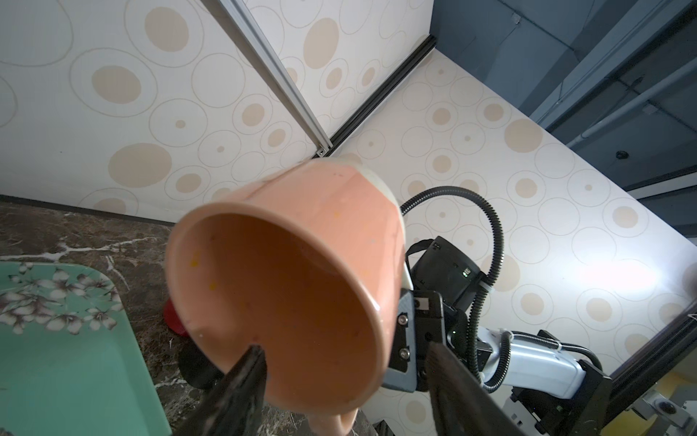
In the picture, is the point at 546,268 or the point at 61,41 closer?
the point at 61,41

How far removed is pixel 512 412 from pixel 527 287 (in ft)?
1.342

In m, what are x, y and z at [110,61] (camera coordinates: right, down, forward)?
(-0.341, -0.212, 0.352)

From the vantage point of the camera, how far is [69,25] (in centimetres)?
30.5

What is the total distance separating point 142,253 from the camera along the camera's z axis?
464mm

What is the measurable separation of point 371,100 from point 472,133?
353 mm

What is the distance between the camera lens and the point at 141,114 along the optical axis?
426 mm

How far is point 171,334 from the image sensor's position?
1.304 ft

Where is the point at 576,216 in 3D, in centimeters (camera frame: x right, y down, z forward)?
(66.3, -0.6, 69.7)

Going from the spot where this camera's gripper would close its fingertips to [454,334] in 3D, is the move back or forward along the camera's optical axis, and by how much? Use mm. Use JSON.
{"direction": "forward", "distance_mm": 173}

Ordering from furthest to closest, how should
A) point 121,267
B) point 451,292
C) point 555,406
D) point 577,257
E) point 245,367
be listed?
1. point 577,257
2. point 121,267
3. point 555,406
4. point 451,292
5. point 245,367

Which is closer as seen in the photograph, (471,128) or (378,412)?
(378,412)

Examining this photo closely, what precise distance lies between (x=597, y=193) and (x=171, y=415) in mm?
1064

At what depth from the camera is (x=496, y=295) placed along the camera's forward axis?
2.351 feet

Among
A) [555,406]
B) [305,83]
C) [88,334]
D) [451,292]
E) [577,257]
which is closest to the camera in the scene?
[451,292]

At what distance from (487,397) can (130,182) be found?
64.9cm

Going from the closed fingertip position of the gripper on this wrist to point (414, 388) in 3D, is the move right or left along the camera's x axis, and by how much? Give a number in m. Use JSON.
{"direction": "right", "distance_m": 0.050}

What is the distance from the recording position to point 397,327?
0.180 metres

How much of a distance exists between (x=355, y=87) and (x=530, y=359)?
747mm

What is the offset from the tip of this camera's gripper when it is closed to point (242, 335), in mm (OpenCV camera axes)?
(-46, -1, 17)

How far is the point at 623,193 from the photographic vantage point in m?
0.680

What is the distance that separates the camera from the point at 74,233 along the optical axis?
38.7cm

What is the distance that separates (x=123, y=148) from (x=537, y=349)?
730 millimetres

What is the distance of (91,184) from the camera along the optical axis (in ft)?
1.458

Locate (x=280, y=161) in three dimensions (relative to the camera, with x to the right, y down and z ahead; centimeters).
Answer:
(-20.6, -17.0, 77.3)

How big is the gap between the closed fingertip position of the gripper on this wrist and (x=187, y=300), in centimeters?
6.7

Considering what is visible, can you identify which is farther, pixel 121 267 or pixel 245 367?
pixel 121 267
